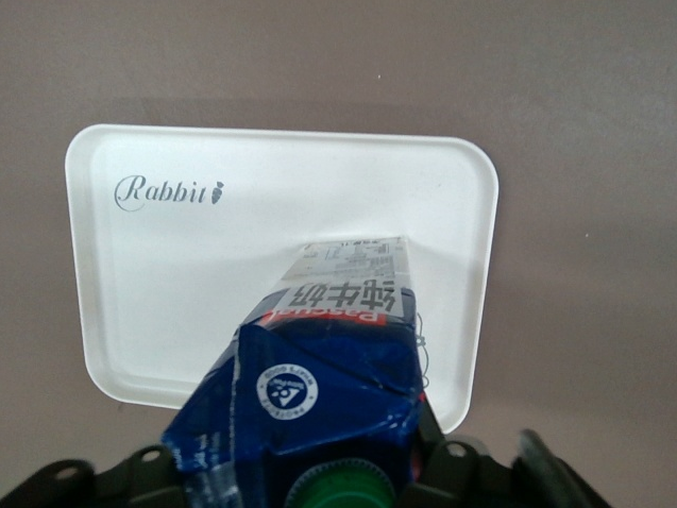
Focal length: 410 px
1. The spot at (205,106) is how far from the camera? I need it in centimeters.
28.7 centimeters
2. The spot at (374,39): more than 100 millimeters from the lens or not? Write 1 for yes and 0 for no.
1
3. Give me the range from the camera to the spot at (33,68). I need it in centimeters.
29.7 centimeters
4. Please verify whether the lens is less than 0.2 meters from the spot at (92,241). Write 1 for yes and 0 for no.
0
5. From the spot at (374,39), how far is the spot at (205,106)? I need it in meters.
0.124 meters
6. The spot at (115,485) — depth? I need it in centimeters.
10.5 centimeters
